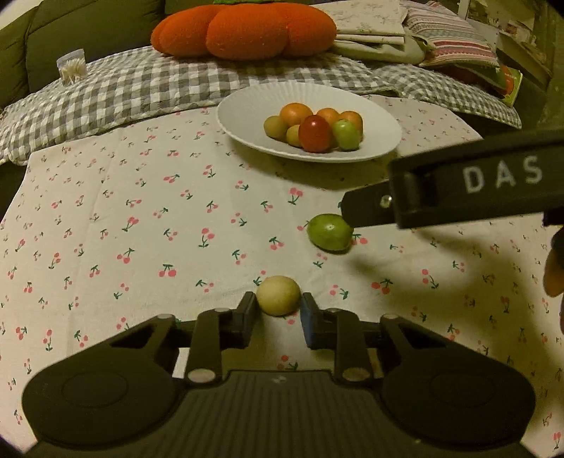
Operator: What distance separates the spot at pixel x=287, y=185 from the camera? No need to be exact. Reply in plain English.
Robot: It's roughly 24 cm from the lens.
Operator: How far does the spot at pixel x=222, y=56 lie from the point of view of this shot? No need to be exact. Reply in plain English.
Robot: It's about 34 cm away.
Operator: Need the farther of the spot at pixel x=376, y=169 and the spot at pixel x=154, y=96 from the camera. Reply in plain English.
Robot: The spot at pixel x=154, y=96, I'd say.
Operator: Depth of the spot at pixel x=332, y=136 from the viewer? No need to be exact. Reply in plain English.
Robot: 25 cm, roughly.
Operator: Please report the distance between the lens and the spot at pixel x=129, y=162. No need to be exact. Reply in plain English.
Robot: About 27 cm.
